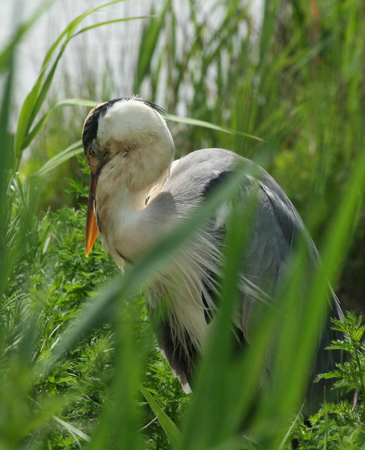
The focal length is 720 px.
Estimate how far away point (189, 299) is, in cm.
109.3
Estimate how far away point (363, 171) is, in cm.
61.0
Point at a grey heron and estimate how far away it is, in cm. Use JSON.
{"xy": [170, 197], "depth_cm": 104.8}
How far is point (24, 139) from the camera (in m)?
1.108
